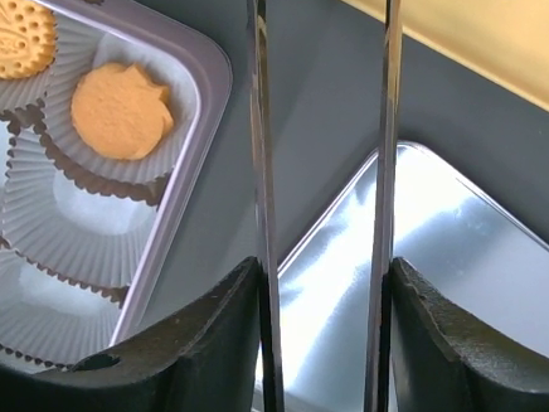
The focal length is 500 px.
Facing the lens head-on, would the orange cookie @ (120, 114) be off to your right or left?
Right
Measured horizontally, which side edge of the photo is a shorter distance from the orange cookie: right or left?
Left
